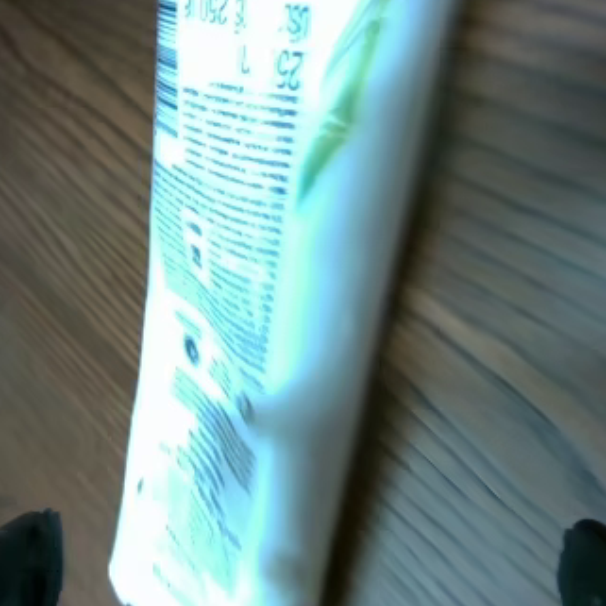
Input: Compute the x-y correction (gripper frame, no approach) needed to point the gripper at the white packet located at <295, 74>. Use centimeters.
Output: Left: 0.3 cm; up: 6.7 cm
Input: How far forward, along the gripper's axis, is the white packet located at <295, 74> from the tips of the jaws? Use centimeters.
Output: 2.6 cm
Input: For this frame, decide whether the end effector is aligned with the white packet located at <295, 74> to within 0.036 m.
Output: Nope
